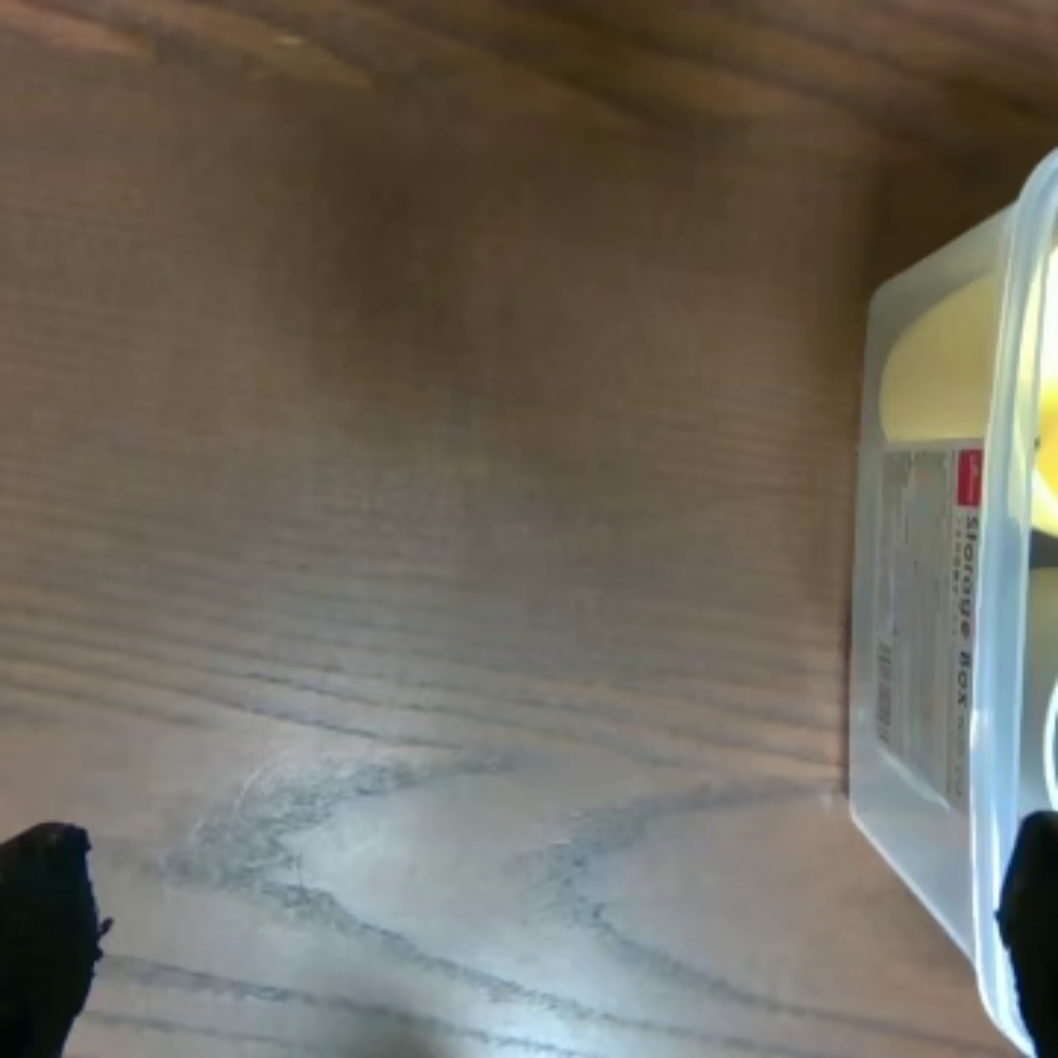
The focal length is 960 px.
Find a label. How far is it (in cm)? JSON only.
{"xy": [924, 512], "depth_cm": 22.6}
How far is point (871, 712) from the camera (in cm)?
27.1
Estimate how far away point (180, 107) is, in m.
0.25
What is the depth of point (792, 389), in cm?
27.5
